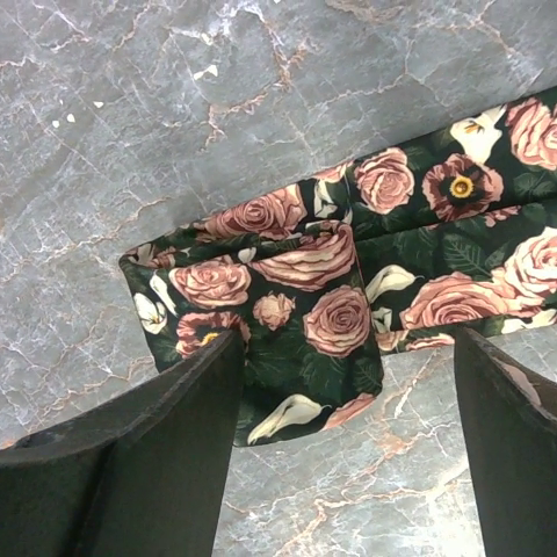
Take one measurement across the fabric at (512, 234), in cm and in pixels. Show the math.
True size ≈ 7.0 cm
Edges: (470, 119), (545, 325)
Size in the image = √((545 - 470)² + (325 - 119)²) = 219 px
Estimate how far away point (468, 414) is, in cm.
13.0
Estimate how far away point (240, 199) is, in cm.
18.0
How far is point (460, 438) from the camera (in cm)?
19.0
